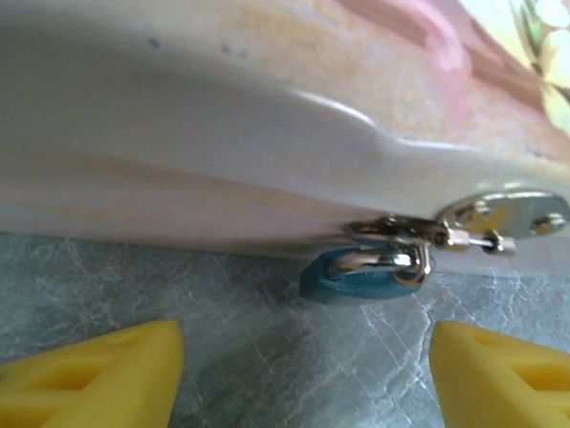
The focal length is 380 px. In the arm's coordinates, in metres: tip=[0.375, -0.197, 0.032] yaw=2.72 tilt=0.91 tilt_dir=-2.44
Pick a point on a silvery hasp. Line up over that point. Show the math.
Silvery hasp: at (497, 215)
Where the gripper would land: (275, 337)
Gap right in the picture ≈ 0.000 m
Gap up in the picture ≈ 0.017 m
Picture right, in the arm's axes = (cos(yaw), sin(yaw)) = (cos(2.72), sin(2.72)) = (-0.912, 0.409)
Picture up, in the arm's axes = (-sin(yaw), cos(yaw)) = (-0.409, -0.912)
Move = gap right × picture right + gap up × picture up = 0.000 × (-0.912, 0.409) + 0.017 × (-0.409, -0.912) = (-0.007, -0.016) m
Goal = tip + move = (0.375, -0.197) + (-0.007, -0.016) = (0.368, -0.213) m
Distance to move = √((-0.007)² + (-0.016)²) = 0.017 m
Lined up before moving (within 0.02 m)? 0.017 < 0.02, so yes
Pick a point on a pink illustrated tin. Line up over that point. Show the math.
Pink illustrated tin: at (288, 94)
Where the gripper would land: (275, 337)
Gap right in the picture ≈ -0.035 m, after correcting for the viewing angle (in raw pixels, the point is right of the landing spot)
Gap up in the picture ≈ 0.022 m
Picture right, in the arm's axes = (cos(yaw), sin(yaw)) = (cos(2.72), sin(2.72)) = (-0.912, 0.409)
Picture up, in the arm's axes = (-sin(yaw), cos(yaw)) = (-0.409, -0.912)
Move = gap right × picture right + gap up × picture up = -0.035 × (-0.912, 0.409) + 0.022 × (-0.409, -0.912) = (0.023, -0.034) m
Goal = tip + move = (0.375, -0.197) + (0.023, -0.034) = (0.398, -0.231) m
Distance to move = √(0.023² + (-0.034)²) = 0.041 m
Lined up before moving (within 0.02 m)? 0.041 ≥ 0.02, so no
